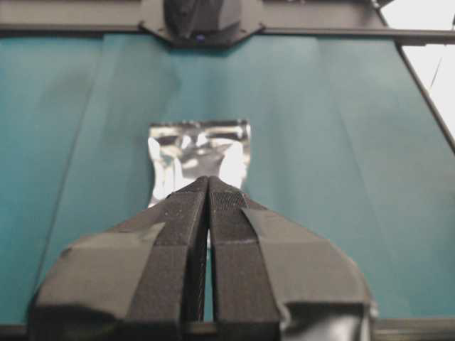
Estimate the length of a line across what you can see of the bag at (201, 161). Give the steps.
True span ≈ 12.0 cm
Endpoints: (152, 164), (249, 160)
Span in pixels = √((249 - 152)² + (164 - 160)²) = 97 px
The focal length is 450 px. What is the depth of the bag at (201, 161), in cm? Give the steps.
Distance = focal length · true span / span in pixels = 450 · 12.0 / 97 = 55.7 cm
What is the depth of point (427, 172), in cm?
56.1
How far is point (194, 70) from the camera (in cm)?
71.3
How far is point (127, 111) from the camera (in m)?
0.63
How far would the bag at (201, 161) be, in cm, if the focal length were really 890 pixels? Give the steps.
Distance = focal length · true span / span in pixels = 890 · 12.0 / 97 = 110.1 cm
